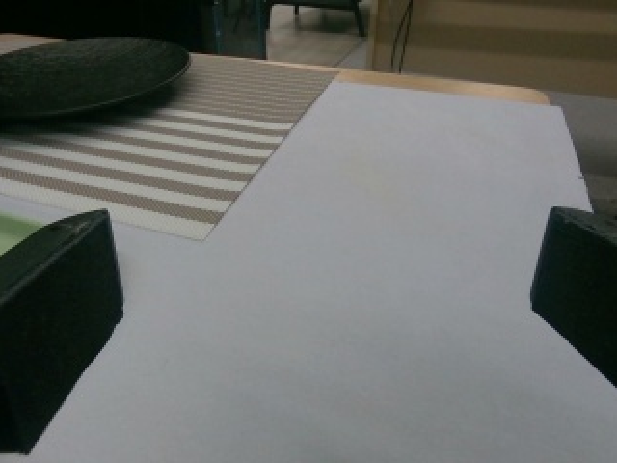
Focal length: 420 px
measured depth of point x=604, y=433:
14.7 cm.
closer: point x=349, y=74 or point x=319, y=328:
Point x=319, y=328.
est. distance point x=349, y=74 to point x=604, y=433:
39.6 cm.
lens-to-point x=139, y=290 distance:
19.9 cm.
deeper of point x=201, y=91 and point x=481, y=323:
Point x=201, y=91.
